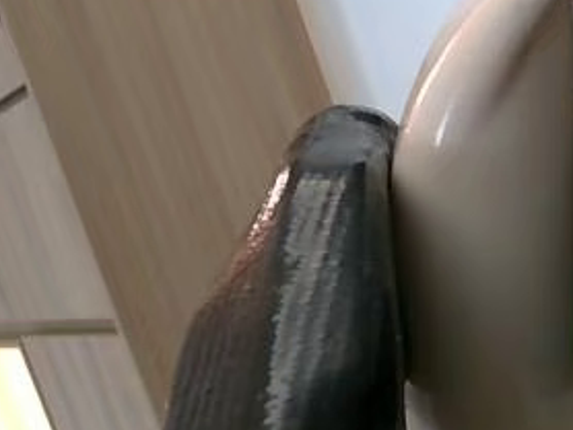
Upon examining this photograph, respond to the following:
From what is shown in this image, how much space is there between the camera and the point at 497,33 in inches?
2.68

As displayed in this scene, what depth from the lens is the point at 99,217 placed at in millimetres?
1044

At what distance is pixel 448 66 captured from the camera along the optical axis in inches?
2.83

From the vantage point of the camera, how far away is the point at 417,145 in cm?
7.4

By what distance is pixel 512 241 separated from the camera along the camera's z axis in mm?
73

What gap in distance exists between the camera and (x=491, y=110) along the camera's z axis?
0.229 ft
